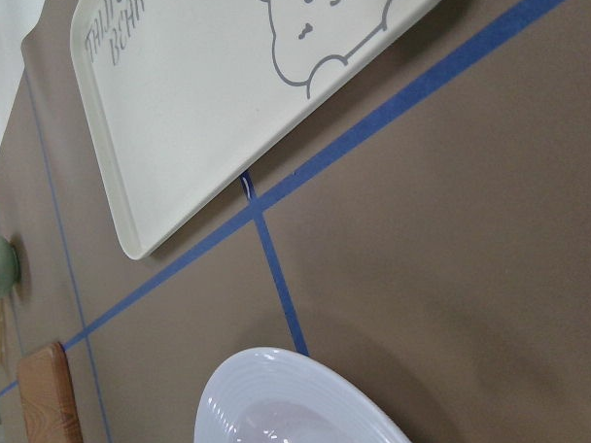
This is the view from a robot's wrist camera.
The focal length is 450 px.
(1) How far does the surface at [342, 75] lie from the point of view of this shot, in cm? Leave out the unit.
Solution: 21.6
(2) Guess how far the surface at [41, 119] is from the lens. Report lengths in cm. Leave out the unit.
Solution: 61.8
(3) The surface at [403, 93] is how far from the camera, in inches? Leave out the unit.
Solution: 8.0
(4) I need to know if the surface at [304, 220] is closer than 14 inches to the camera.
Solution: yes
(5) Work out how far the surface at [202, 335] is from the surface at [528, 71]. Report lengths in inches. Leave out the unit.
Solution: 11.5
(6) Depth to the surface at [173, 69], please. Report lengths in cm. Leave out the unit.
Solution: 34.6
